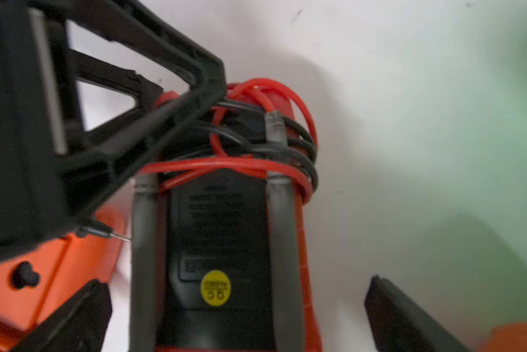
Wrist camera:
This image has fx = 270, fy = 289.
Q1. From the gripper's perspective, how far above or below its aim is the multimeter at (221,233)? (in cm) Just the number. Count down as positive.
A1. -1.1

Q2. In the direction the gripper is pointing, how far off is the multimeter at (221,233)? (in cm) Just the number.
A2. 1.5

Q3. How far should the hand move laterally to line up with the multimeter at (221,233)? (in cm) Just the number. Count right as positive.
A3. -0.6

